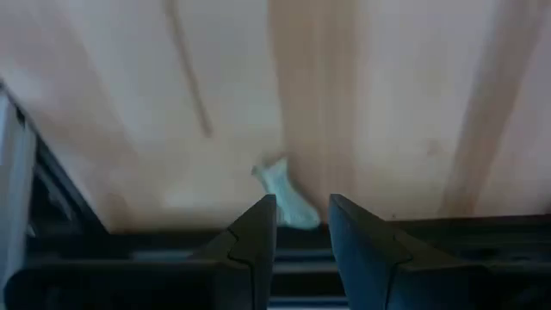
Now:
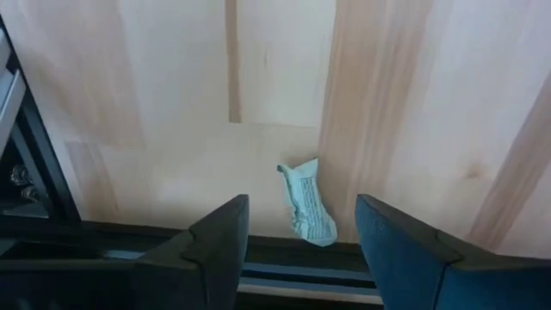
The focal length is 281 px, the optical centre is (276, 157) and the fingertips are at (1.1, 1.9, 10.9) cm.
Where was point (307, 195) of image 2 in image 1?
[283, 189]
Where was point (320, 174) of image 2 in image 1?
[291, 169]
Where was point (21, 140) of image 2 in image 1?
[44, 174]
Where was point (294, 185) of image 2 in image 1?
[269, 183]
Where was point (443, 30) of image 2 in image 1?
[370, 32]
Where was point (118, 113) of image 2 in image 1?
[113, 142]
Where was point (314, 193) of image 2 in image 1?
[289, 186]
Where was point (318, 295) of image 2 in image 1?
[315, 270]
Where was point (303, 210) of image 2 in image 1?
[282, 202]
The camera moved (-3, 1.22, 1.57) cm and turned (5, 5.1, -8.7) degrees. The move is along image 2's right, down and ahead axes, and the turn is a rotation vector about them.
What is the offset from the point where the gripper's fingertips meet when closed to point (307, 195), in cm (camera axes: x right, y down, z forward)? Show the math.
Match in image 1: (283, 189)
Lens distortion: small
With the camera's turn undone = (283, 189) rotated by (-5, -5.1, 8.7) degrees = (251, 213)
Disparity in x = 251 - 307 = -56 px
Pixels from centre = 251 - 276 = -25 px
Depth = (focal length × move right - pixels from centre × move ahead) / disparity = (281 × (-3) - (-25) × 1.57) / (-56) = (-843 - (-39.25)) / (-56) = -803.75 / (-56) = 14.4 cm
Right of the camera = (x - centre x) × depth / focal length = (307 - 276) × 14.4 / 281 = 1.6 cm
Down from the camera = (y - centre y) × depth / focal length = (195 - 157) × 14.4 / 281 = 1.9 cm
From the fingertips = (right, down, depth) - fingertips = (1.6, 1.9, 14.4) - (1.1, 1.9, 10.9) = (0.5, 0.0, 3.5) cm
Between the fingers? no
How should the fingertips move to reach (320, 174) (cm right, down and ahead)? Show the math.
Match in image 1: (291, 169)
Lens distortion: small
With the camera's turn undone = (291, 169) rotated by (-5, -5.1, 8.7) degrees = (262, 194)
Disparity in x = 262 - 320 = -58 px
Pixels from centre = 262 - 276 = -14 px
Depth = (focal length × move right - pixels from centre × move ahead) / disparity = (281 × (-3) - (-14) × 1.57) / (-58) = (-843 - (-21.98)) / (-58) = -821.02 / (-58) = 14.2 cm
Right of the camera = (x - centre x) × depth / focal length = (320 - 276) × 14.2 / 281 = 2.2 cm
Down from the camera = (y - centre y) × depth / focal length = (174 - 157) × 14.2 / 281 = 0.9 cm
From the fingertips = (right, down, depth) - fingertips = (2.2, 0.9, 14.2) - (1.1, 1.9, 10.9) = (1.1, -1.0, 3.3) cm
Between the fingers? no
